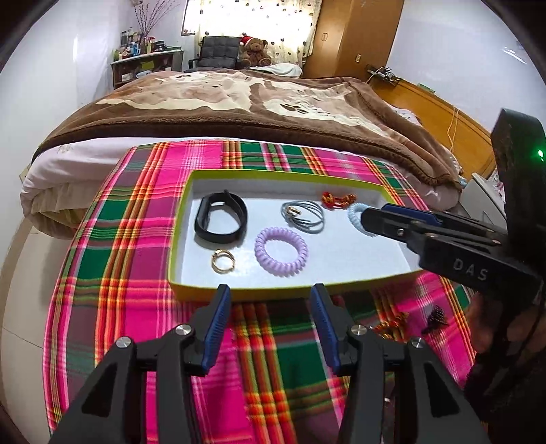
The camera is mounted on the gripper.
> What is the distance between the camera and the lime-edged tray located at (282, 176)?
0.264 metres
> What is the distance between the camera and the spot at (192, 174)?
0.233 metres
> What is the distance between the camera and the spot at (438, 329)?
0.175 metres
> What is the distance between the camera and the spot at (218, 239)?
0.201 metres
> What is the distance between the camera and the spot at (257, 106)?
0.704 metres
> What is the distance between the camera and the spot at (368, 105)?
1.189 metres
